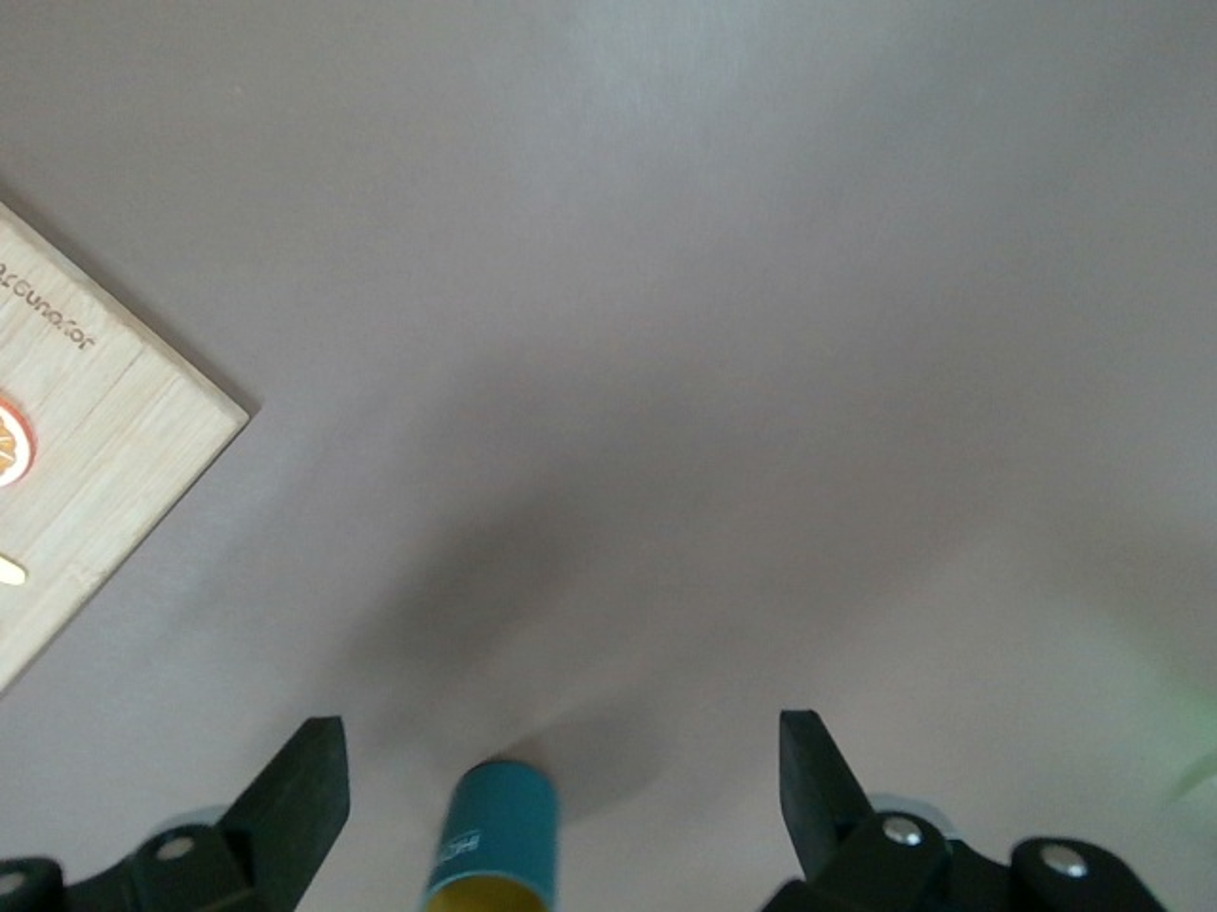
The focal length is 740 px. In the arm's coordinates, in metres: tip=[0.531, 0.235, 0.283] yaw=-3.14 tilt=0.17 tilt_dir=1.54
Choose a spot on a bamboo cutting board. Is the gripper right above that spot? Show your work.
Bamboo cutting board: pixel (116, 422)
Where the gripper would land: (591, 423)
Gap right in the picture ≈ -0.270 m
Gap up in the picture ≈ 0.009 m
Picture right, in the arm's axes = (cos(yaw), sin(yaw)) = (cos(-3.14), sin(-3.14)) = (-1.000, -0.002)
Picture up, in the arm's axes = (-sin(yaw), cos(yaw)) = (0.002, -1.000)
Move = gap right × picture right + gap up × picture up = -0.270 × (-1.000, -0.002) + 0.009 × (0.002, -1.000) = (0.270, -0.008) m
New position = tip + move = (0.531, 0.235) + (0.270, -0.008) = (0.801, 0.227) m
Distance to move = √(0.270² + (-0.008)²) = 0.270 m
Lined up (within 0.02 m)? 0.270 ≥ 0.02, so no
